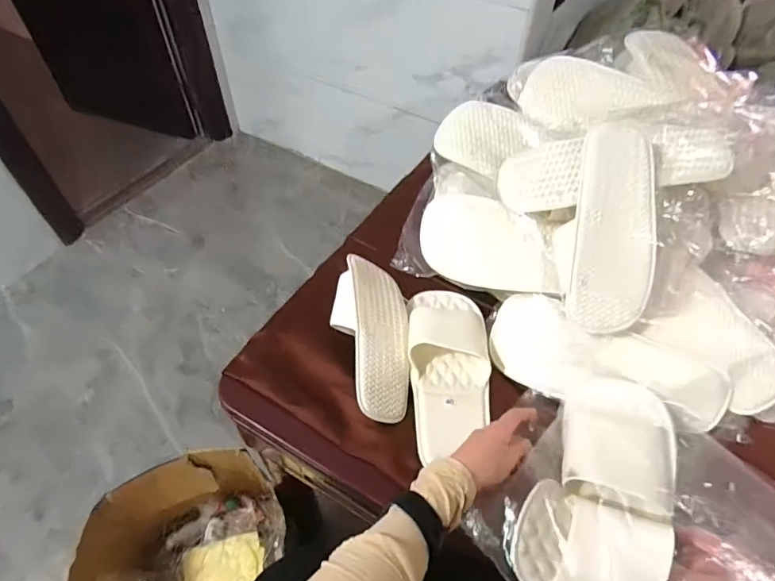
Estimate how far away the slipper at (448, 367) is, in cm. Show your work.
Edge pixels: (434, 290), (449, 456)
Actual span parallel to the image plane ~ 21.2 cm
Span in pixels = sqrt((449 - 434)**2 + (456 - 290)**2) = 167 px
Focal length ~ 460 px
Distance from the camera = focal length * actual span / span in pixels = 460 * 21.2 / 167 = 58.4 cm
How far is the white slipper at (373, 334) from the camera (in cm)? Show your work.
Edge pixels: (368, 260), (371, 420)
Actual span parallel to the image plane ~ 20.5 cm
Span in pixels = sqrt((371 - 368)**2 + (420 - 260)**2) = 160 px
Distance from the camera = focal length * actual span / span in pixels = 460 * 20.5 / 160 = 58.9 cm
